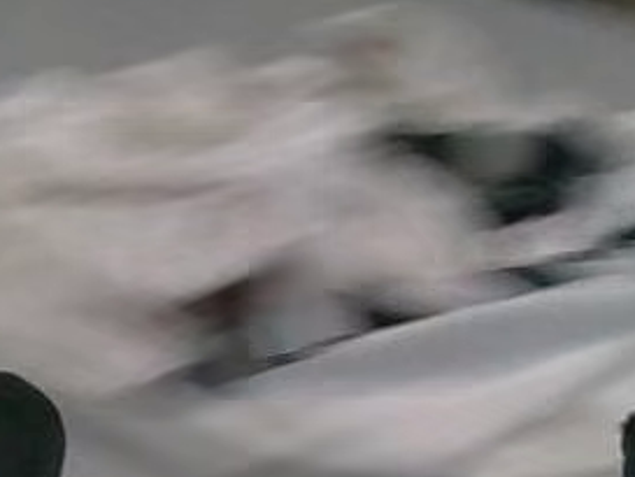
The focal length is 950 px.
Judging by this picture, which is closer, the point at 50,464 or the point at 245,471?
the point at 50,464

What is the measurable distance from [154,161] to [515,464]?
0.185 metres

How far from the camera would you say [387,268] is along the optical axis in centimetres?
30.0

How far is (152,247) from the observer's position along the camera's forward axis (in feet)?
0.969

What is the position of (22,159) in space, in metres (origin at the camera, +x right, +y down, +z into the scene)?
(-0.117, -0.031, 0.377)

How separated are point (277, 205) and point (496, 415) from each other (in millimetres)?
99

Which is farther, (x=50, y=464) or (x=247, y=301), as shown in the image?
(x=247, y=301)

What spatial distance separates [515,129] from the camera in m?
0.364

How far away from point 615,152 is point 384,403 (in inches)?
6.49

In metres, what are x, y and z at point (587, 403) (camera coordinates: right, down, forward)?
(0.075, 0.047, 0.267)

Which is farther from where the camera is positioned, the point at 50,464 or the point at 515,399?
the point at 515,399

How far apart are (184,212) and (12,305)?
0.061 meters

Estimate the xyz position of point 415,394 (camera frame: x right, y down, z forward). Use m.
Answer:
(0.026, 0.043, 0.257)

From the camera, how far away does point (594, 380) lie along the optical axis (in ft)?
0.903

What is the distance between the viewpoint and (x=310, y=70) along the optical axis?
440mm

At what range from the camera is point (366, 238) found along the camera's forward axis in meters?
0.324

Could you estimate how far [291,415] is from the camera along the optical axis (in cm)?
24.8

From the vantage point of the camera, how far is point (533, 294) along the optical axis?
28.7 cm

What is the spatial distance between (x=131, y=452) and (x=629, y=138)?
0.879 ft

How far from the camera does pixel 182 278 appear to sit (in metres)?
0.283

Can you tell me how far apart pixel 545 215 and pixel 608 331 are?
0.191ft
